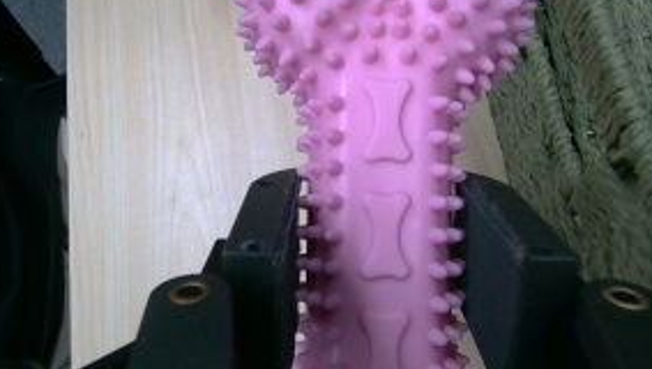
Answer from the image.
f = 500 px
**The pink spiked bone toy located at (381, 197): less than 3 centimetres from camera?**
no

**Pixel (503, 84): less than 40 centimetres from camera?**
yes

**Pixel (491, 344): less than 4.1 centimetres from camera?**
no

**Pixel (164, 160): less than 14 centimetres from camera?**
no

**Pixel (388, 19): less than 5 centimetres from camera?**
no

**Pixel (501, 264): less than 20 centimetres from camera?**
yes

